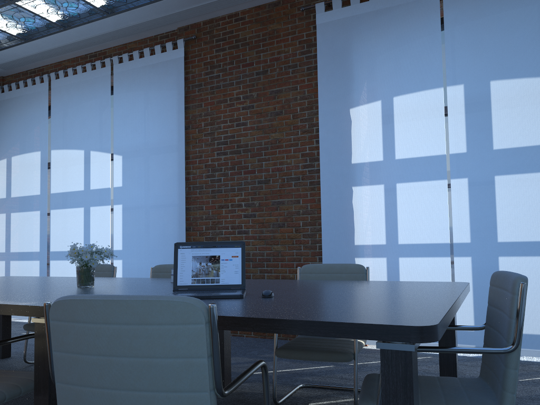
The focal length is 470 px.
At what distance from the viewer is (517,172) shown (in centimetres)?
431

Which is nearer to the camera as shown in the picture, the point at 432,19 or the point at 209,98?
the point at 432,19

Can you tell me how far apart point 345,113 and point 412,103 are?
697 mm

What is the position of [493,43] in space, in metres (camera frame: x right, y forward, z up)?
(2.13, 4.44, 1.69)

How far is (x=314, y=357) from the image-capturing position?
292cm

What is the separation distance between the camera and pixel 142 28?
20.4 feet

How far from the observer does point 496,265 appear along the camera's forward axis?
14.3ft

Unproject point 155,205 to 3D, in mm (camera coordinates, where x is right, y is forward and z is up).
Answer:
(-1509, 6146, 207)

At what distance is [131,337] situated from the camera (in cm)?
130

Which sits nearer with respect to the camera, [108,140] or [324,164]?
[324,164]

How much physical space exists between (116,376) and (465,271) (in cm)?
389

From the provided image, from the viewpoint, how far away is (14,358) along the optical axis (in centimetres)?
468

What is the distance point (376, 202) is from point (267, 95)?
1.87m

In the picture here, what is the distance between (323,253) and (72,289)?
2793 mm

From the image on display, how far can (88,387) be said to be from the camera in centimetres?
136

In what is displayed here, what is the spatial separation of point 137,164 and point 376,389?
5.02 meters

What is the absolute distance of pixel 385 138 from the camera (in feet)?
15.9

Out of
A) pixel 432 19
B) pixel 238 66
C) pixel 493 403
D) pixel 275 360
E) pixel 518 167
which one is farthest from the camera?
pixel 238 66

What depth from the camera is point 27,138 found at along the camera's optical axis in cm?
732

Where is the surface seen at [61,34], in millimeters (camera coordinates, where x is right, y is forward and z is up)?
(-2822, 6340, 2532)

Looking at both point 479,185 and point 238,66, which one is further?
point 238,66

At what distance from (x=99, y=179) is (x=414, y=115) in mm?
4334

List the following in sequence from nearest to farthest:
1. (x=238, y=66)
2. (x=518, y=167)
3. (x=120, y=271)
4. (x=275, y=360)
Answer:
(x=275, y=360), (x=518, y=167), (x=238, y=66), (x=120, y=271)
